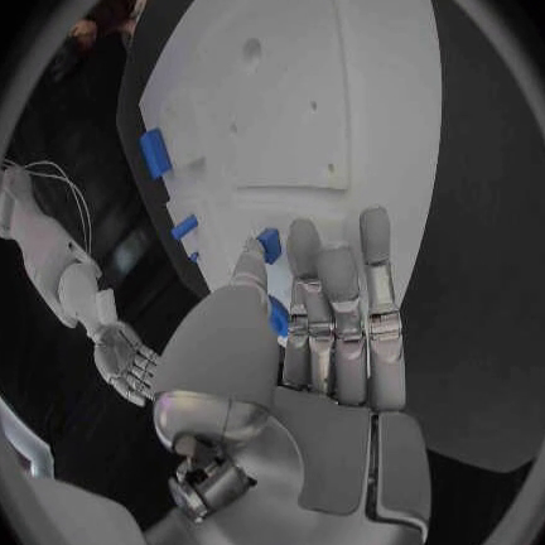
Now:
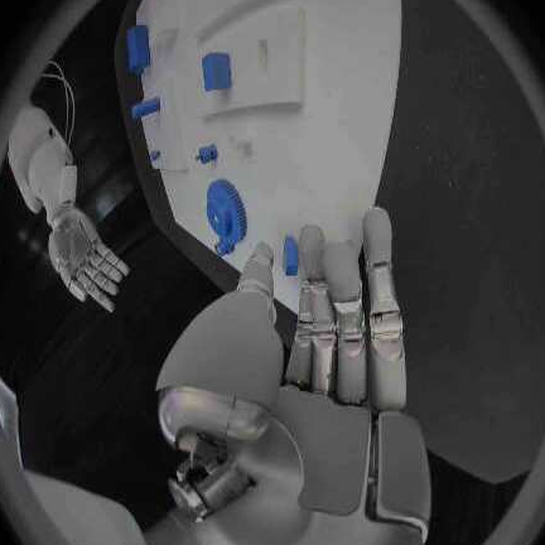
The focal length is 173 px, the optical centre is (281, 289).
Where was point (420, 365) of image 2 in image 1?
[425, 406]
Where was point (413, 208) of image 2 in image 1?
[413, 338]
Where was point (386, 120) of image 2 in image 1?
[400, 301]
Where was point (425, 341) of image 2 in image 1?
[426, 395]
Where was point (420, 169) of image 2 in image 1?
[419, 322]
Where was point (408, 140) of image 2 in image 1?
[413, 308]
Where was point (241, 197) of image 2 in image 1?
[289, 309]
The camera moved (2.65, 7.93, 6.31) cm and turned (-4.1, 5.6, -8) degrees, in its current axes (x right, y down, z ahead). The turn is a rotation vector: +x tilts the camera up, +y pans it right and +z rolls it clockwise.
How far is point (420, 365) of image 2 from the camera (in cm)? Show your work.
Same point in image 1: (425, 406)
Lens distortion: too large to triangulate
Depth by eye: about 12.2 cm
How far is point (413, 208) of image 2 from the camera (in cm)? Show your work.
Same point in image 1: (413, 338)
Lens distortion: too large to triangulate
Depth by eye: about 7.8 cm
